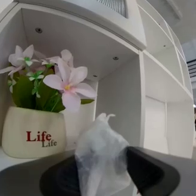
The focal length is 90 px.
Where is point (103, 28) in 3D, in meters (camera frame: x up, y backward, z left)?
(0.136, -0.152, -0.009)

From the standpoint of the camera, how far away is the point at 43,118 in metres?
0.131

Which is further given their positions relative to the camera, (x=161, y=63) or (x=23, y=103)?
(x=161, y=63)

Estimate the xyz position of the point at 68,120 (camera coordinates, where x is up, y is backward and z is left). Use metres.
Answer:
(-0.074, -0.288, 0.100)

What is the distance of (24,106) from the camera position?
0.424 feet

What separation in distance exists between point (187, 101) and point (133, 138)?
0.729 meters

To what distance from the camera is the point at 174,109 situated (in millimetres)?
600

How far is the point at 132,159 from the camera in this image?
73mm

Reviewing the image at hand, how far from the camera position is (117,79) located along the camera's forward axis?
25.2 cm

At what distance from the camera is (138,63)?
0.616 feet

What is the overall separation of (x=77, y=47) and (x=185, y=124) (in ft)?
2.804

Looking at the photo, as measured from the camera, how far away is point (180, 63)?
0.404 metres

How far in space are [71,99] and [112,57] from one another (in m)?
0.166

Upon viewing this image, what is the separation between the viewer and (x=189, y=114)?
488 mm

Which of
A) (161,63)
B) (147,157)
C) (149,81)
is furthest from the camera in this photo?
(161,63)

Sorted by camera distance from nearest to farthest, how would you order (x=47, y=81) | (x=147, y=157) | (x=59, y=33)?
1. (x=147, y=157)
2. (x=47, y=81)
3. (x=59, y=33)

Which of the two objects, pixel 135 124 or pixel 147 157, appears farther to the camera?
pixel 135 124

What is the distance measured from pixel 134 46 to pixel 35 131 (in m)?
0.257

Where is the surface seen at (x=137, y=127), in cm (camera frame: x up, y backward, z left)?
(-5.7, -16.0, -7.7)

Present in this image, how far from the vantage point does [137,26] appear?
0.611ft

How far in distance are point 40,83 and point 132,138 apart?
0.189 m

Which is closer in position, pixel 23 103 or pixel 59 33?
pixel 23 103

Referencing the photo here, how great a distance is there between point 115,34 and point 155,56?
0.570 meters
